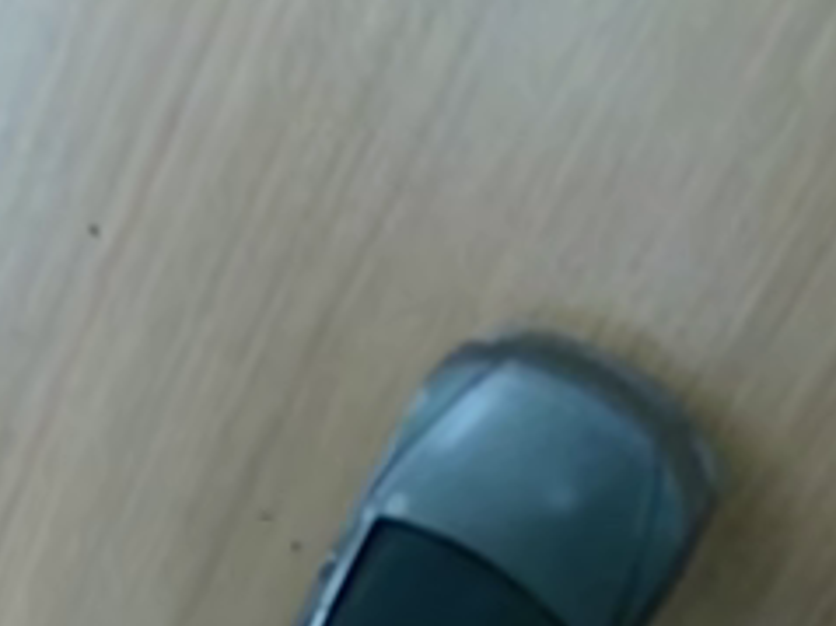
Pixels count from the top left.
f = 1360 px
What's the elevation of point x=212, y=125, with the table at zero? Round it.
0 cm
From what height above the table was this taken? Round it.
10 cm
